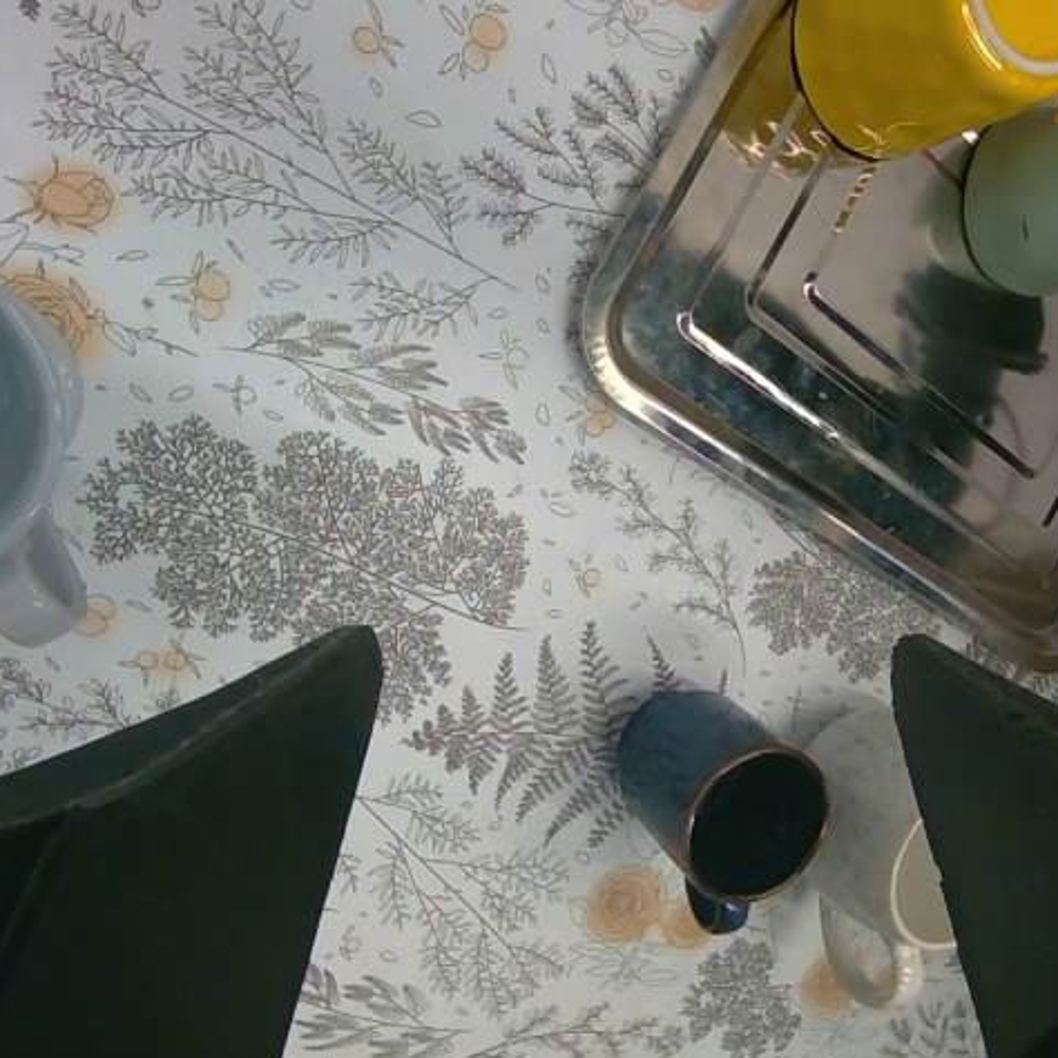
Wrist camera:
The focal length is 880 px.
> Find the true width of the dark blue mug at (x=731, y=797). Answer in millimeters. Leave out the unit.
58
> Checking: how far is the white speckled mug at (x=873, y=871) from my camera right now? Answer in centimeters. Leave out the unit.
36
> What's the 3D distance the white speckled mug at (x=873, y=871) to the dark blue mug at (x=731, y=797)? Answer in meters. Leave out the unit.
0.06
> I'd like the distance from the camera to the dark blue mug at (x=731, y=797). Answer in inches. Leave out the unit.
15
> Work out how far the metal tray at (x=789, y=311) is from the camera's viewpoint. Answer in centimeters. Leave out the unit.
38
